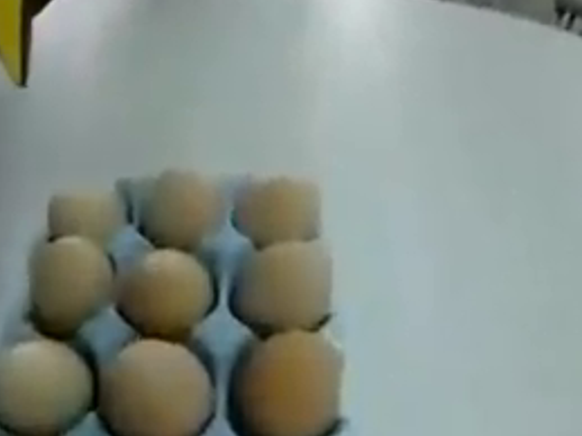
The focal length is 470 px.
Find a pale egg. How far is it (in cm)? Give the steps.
Position in the image: (156, 394)
Edges: (117, 356), (195, 434)
Size in pixels = sqrt((195 - 117)^2 + (434 - 356)^2) = 110 px
True size ≈ 3.8 cm
Depth = focal length * true size / size in pixels = 470 * 3.8 / 110 = 16.2 cm
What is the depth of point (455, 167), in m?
0.31
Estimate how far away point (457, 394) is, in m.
0.21
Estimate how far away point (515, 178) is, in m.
0.31
